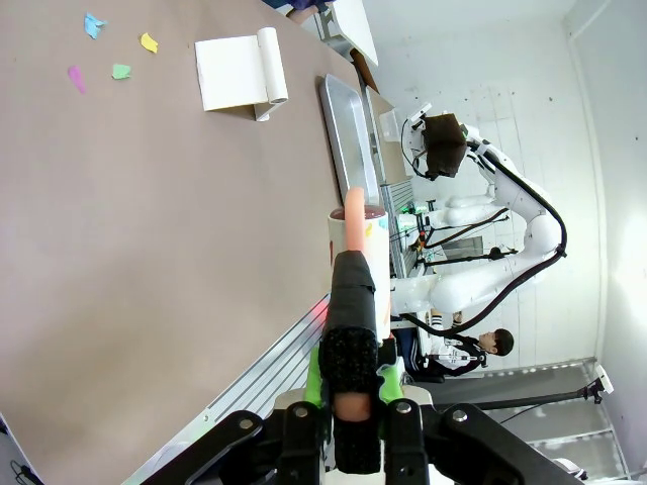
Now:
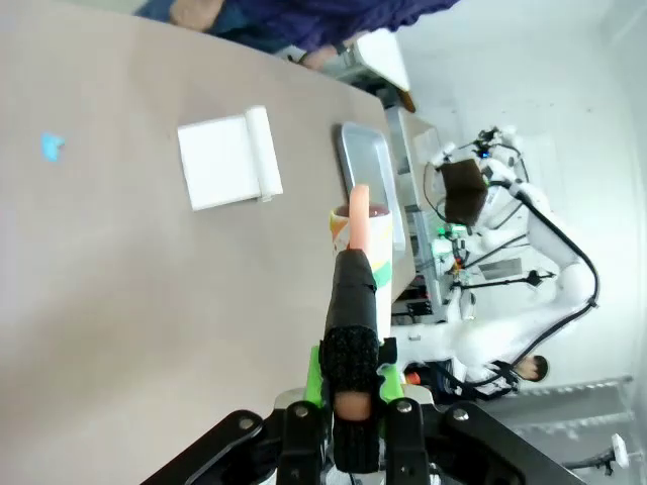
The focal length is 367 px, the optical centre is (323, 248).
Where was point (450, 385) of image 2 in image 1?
[418, 358]
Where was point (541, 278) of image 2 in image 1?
[503, 254]
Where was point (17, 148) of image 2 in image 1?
[62, 21]
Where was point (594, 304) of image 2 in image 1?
[563, 253]
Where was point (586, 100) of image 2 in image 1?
[548, 89]
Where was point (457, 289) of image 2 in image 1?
[421, 265]
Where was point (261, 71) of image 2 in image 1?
[259, 15]
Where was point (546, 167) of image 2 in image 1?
[507, 152]
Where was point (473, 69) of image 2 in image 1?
[437, 57]
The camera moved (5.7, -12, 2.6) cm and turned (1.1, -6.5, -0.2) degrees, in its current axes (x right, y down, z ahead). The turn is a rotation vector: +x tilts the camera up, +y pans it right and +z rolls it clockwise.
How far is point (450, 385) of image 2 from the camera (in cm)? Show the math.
In image 1: (418, 358)
Lens distortion: too large to triangulate
Depth ≈ 241.7 cm
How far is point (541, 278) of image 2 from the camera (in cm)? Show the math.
In image 1: (503, 254)
Lens distortion: too large to triangulate
Depth ≈ 228.2 cm
